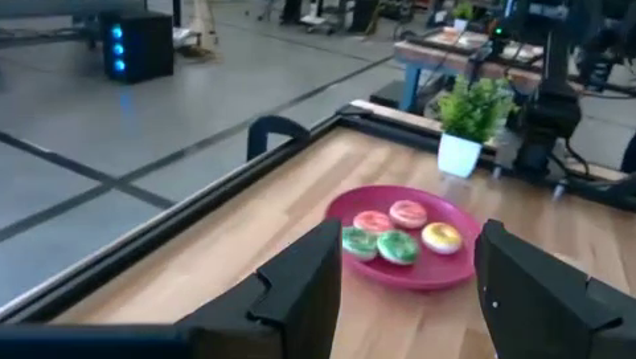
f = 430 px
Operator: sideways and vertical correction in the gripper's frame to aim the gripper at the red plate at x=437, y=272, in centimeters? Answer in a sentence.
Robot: The alignment correction needed for the red plate at x=437, y=272 in the end effector's frame is 5.5 cm to the right and 21.9 cm down.
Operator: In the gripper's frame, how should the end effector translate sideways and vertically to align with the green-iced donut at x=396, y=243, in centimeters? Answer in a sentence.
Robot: The alignment correction needed for the green-iced donut at x=396, y=243 in the gripper's own frame is 0.9 cm to the right and 18.8 cm down.
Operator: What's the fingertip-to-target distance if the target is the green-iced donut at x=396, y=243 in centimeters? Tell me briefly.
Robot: About 37.9 cm from the green-iced donut at x=396, y=243.
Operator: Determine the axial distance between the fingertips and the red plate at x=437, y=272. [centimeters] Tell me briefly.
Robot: About 31.8 cm, forward only.
